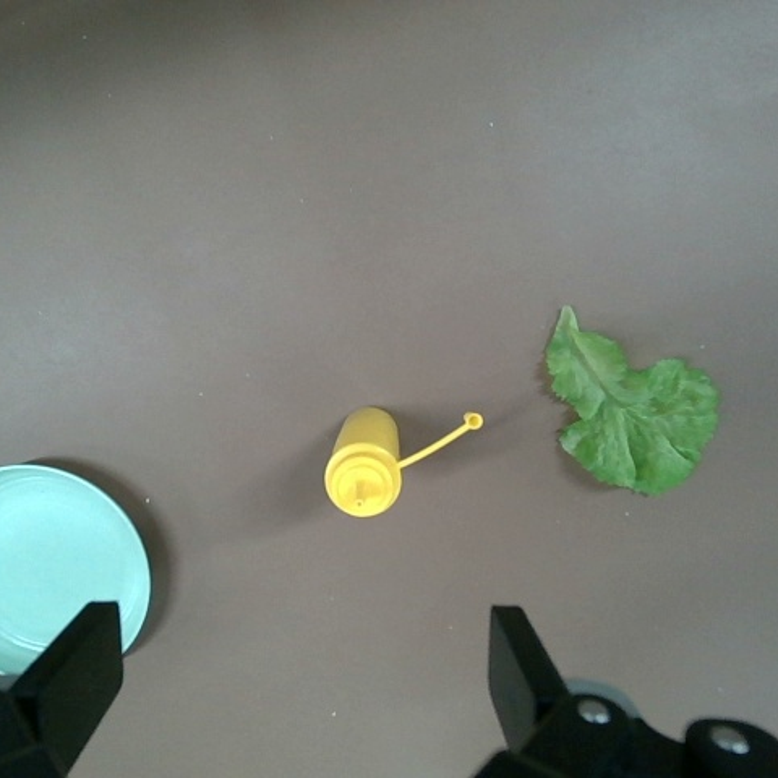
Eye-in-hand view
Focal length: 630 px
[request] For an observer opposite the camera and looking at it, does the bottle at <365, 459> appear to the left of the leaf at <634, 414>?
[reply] no
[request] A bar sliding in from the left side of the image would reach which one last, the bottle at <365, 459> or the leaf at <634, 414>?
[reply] the leaf
